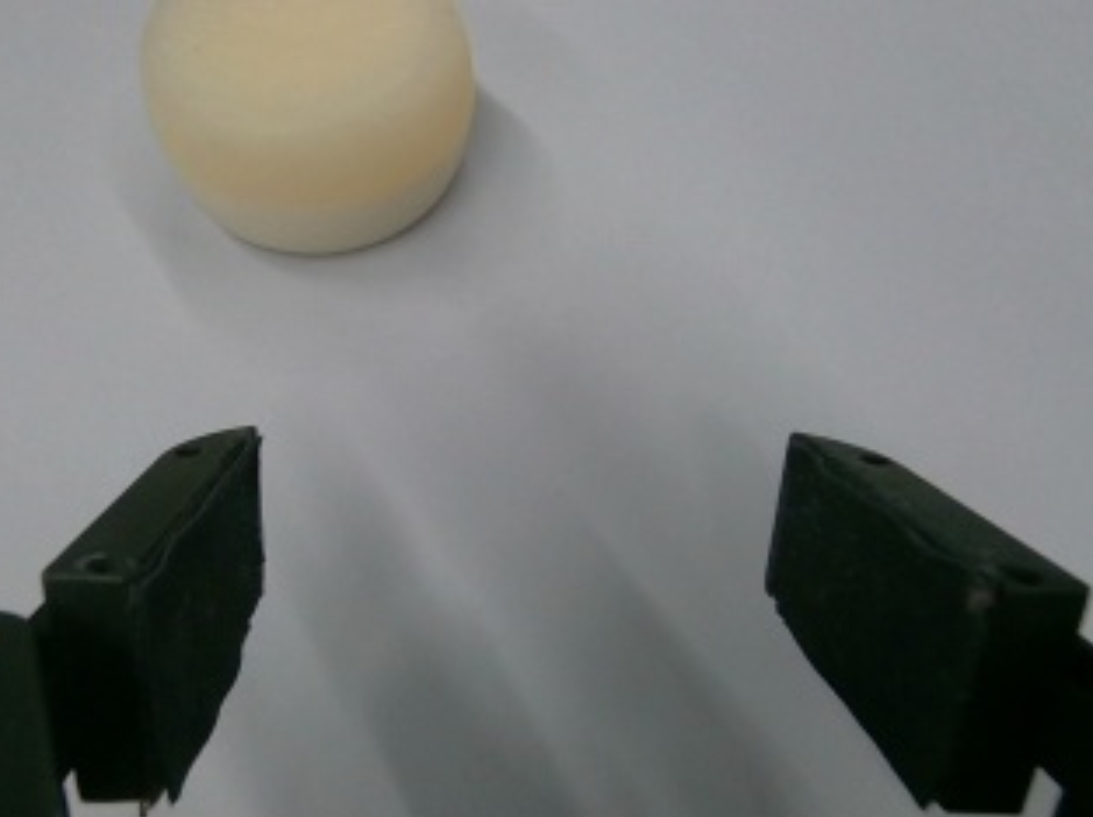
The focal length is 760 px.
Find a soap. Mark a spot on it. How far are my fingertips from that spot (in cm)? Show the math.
Where the fingertips would meet: at (502, 462), depth ≈ 11.2 cm
Soap: at (305, 109), depth ≈ 13.7 cm
Ahead = object depth − fingertip depth = 13.7 − 11.2 = 2.5 cm
Right of the fingertips ≈ -3.4 cm
Down from the fingertips ≈ -6.3 cm
Total distance = √(ahead² + right² + down²) = √(2.5² + (-3.4)² + (-6.3)²) = 7.6 cm
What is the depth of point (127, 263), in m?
0.166
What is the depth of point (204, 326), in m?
0.158
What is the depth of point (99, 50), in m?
0.199
